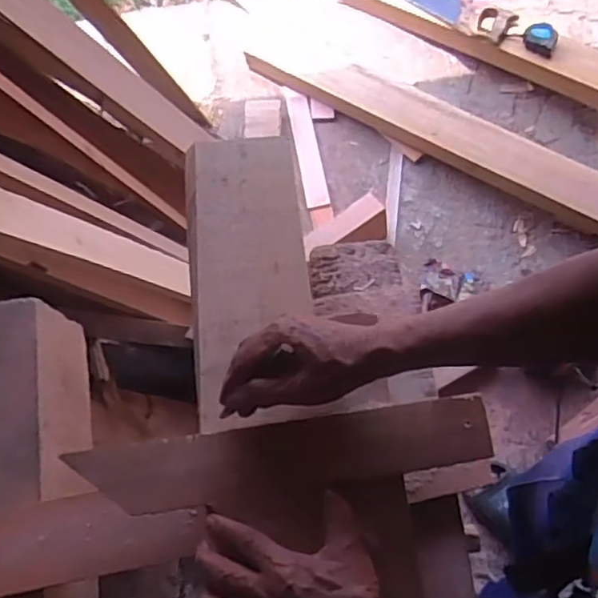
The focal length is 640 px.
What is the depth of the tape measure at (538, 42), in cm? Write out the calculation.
Endpoints: (522, 39), (558, 39)
True size ≈ 9.1 cm
Apparent size = 558 − 522 = 36 px
Distance = focal length × true size / apparent size = 640 × 9.1 / 36 = 161.8 cm
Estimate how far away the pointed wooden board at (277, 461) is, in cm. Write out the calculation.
Endpoints: (93, 486), (488, 431)
True size ≈ 35.6 cm
Apparent size = √((488 − 93)² + (486 − 431)²) = 399 px
Distance = focal length × true size / apparent size = 640 × 35.6 / 399 = 57.1 cm
